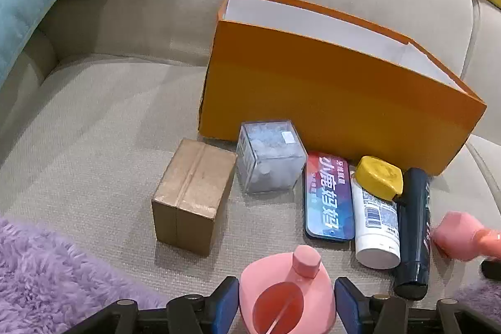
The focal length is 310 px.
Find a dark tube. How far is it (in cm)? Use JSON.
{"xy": [413, 232], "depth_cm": 24.6}
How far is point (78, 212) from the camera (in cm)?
19.9
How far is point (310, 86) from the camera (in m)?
0.24
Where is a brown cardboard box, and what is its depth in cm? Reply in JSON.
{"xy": [193, 194], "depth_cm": 17.9}
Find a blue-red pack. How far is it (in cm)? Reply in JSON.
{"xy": [325, 194], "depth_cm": 25.6}
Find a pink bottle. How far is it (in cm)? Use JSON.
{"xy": [286, 306], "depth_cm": 14.0}
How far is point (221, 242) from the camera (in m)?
0.22
